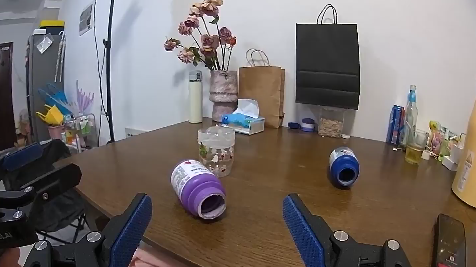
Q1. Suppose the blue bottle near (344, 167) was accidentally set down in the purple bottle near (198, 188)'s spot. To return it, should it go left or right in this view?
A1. right

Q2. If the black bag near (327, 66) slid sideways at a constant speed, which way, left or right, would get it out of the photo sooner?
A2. right

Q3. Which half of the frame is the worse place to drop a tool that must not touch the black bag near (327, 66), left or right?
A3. right

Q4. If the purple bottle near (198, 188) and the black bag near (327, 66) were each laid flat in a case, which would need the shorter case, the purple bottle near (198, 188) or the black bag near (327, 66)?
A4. the purple bottle

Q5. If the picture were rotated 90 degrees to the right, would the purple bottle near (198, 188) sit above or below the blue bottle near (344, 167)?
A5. above

